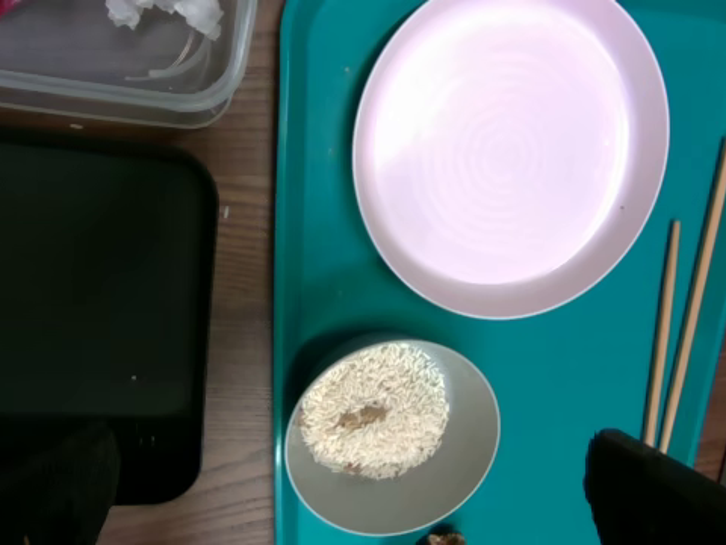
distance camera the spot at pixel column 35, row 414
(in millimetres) 268
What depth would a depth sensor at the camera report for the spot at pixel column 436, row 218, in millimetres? 284
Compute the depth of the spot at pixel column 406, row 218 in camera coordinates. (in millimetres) 279
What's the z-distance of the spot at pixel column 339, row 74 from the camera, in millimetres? 260
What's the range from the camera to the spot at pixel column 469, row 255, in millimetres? 294
